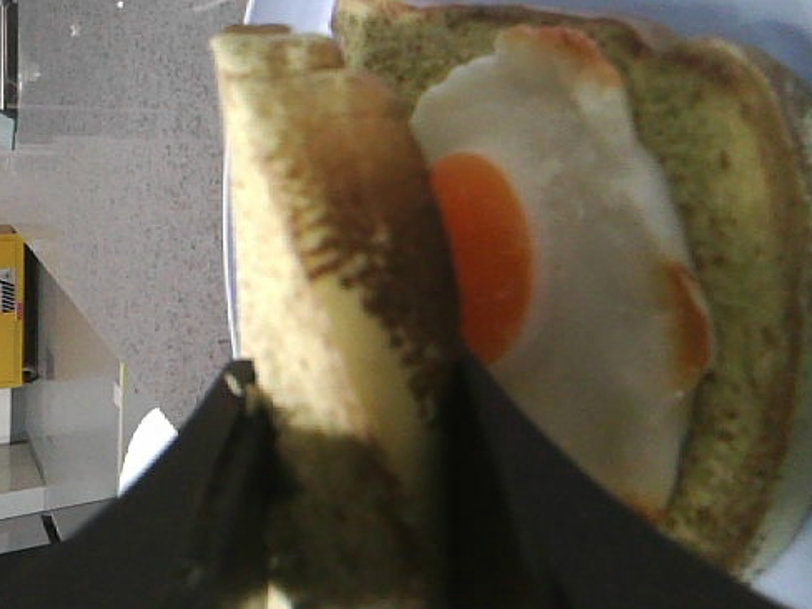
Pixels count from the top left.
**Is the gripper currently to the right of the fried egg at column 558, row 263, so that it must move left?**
No

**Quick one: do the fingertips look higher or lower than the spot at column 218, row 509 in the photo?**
The fingertips are higher in the photo.

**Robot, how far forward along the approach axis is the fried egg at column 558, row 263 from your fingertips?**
2.0cm more.

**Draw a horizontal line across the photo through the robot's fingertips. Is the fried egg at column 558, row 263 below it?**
No.

